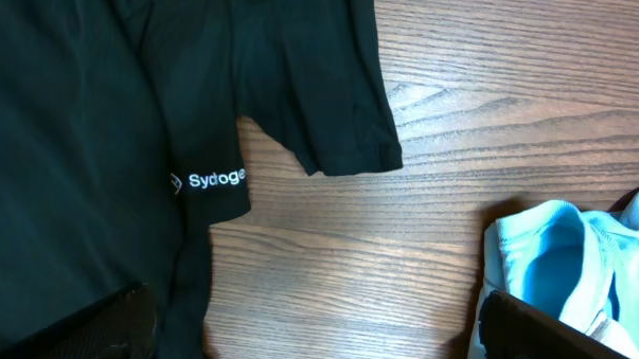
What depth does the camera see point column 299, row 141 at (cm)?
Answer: I'd say 24.9 cm.
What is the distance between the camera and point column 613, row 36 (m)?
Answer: Close to 0.249 m.
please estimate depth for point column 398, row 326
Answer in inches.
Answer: That's 11.1 in.
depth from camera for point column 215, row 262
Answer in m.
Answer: 0.278 m or so.
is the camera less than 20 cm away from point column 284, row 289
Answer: No
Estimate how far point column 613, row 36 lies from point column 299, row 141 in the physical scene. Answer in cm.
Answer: Around 24.1 cm, point to point.
